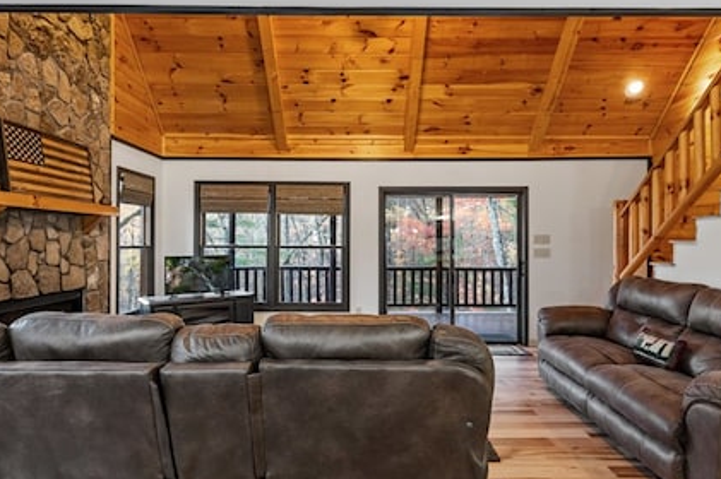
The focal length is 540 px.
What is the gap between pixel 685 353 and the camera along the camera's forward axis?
3514 mm

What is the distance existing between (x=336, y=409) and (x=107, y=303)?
147 inches

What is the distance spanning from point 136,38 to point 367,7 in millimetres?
4033

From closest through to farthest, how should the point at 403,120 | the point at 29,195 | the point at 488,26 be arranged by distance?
the point at 29,195 < the point at 488,26 < the point at 403,120

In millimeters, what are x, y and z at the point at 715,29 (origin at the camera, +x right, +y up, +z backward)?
(3606, 2135, -5416)

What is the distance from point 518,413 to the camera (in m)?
4.11

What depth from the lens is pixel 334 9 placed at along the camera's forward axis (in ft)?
7.93

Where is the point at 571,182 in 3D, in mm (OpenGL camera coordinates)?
(2641, 722, -6714)

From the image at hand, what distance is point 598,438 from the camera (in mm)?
3567

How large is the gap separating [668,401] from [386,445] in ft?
5.70

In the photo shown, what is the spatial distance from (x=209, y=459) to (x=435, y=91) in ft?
16.3

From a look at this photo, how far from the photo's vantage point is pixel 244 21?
5.31m

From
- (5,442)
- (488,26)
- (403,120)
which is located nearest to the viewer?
(5,442)

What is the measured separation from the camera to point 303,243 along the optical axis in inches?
275

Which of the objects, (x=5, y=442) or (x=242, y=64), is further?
(x=242, y=64)

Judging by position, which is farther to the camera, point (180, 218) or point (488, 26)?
point (180, 218)

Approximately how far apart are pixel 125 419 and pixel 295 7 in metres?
1.84

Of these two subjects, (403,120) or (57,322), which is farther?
(403,120)

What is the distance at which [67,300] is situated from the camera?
168 inches

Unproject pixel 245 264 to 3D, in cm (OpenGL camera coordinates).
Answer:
(-149, -32, -700)

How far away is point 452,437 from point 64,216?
3.62 meters

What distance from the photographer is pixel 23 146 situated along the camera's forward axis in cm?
365

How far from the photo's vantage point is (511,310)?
7964mm
